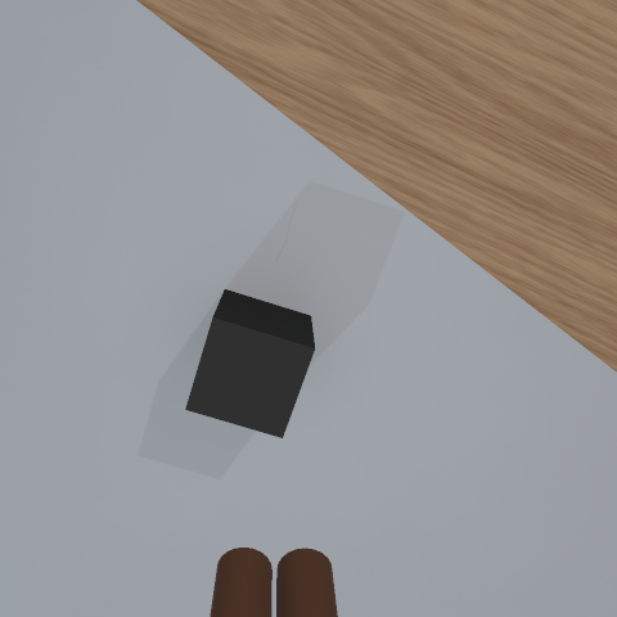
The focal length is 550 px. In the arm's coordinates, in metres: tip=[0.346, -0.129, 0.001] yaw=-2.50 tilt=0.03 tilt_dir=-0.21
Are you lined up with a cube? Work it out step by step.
Cube: at (252, 364)
Spot straight below the gripper: (281, 380)
Offset right in the image ≈ -0.011 m
Offset up in the image ≈ 0.006 m
Image right, in the arm's axes = (cos(yaw), sin(yaw)) = (cos(-2.50), sin(-2.50)) = (-0.801, -0.598)
Image up, in the arm's axes = (-sin(yaw), cos(yaw)) = (0.598, -0.801)
Move = offset right * image right + offset up * image up = -0.011 * (-0.801, -0.598) + 0.006 * (0.598, -0.801) = (0.012, 0.002) m
New position = tip + move = (0.346, -0.129) + (0.012, 0.002) = (0.358, -0.127) m
Distance to move = sqrt(0.012^2 + 0.002^2) = 0.012 m
Lined up (within 0.02 m)? 0.012 < 0.02, so yes
